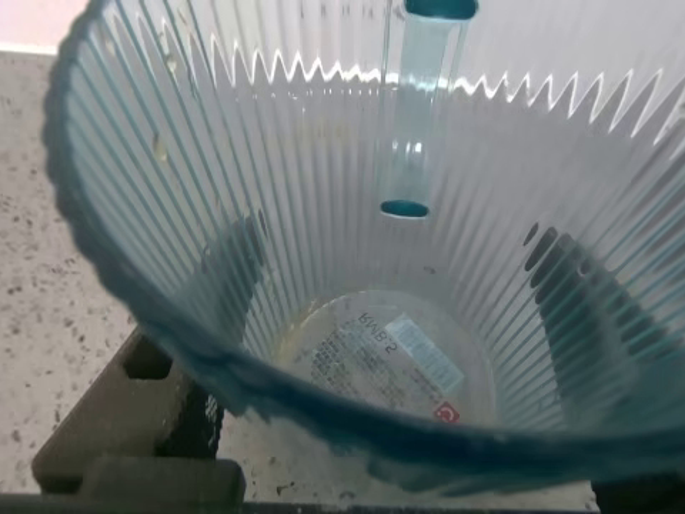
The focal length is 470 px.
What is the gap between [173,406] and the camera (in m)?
0.074

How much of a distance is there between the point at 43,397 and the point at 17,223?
8.0 cm

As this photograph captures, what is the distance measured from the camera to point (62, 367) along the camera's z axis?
170 millimetres

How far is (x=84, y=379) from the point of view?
6.63 inches

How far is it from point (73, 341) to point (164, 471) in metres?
0.137

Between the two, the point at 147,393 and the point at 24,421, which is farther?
the point at 24,421

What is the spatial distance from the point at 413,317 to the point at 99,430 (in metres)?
0.128

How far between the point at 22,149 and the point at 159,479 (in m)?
0.219

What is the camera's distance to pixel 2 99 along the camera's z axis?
0.236 m

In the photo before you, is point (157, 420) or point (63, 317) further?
point (63, 317)

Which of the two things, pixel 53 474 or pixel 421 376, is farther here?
pixel 421 376

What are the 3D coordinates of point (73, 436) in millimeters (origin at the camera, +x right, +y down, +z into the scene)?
(-39, 26, 67)

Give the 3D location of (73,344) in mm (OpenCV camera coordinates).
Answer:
(-101, 33, 175)

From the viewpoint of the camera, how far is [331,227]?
165 millimetres

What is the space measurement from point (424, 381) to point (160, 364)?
109mm

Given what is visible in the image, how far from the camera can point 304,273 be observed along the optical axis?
167mm

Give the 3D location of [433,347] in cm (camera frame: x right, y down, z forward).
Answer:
(3.4, 3.4, 17.4)

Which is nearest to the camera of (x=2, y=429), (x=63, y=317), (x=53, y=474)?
(x=53, y=474)

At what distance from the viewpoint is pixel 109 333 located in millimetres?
178

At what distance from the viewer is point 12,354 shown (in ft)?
0.560

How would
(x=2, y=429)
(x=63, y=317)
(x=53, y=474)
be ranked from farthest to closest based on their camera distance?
(x=63, y=317), (x=2, y=429), (x=53, y=474)

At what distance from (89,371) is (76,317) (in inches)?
0.93

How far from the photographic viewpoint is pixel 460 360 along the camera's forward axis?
0.170m
